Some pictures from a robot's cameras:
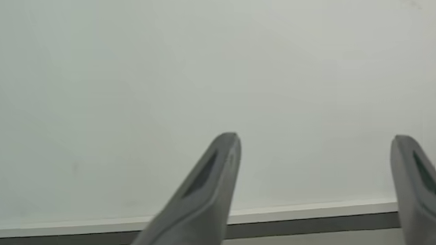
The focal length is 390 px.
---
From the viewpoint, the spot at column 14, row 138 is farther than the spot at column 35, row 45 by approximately 115 millimeters.
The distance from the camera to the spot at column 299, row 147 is 673 millimeters.
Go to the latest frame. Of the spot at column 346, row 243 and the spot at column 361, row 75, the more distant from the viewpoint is the spot at column 346, row 243.
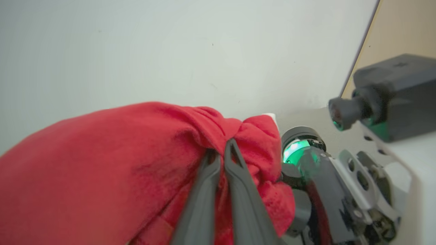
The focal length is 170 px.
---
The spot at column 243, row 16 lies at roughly 663 millimeters from the camera.
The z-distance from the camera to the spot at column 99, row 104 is 505 millimeters.
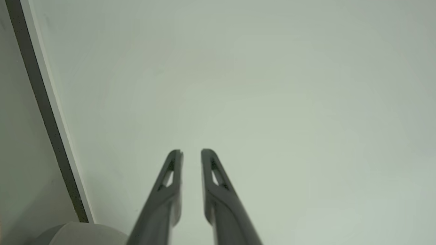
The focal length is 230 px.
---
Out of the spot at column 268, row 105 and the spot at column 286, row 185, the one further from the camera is the spot at column 286, row 185.
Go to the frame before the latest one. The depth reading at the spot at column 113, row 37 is 457 millimeters.
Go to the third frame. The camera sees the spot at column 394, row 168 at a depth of 783 millimeters.
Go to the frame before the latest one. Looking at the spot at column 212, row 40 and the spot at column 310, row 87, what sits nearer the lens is the spot at column 212, row 40.
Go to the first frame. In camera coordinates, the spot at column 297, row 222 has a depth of 755 millimeters.
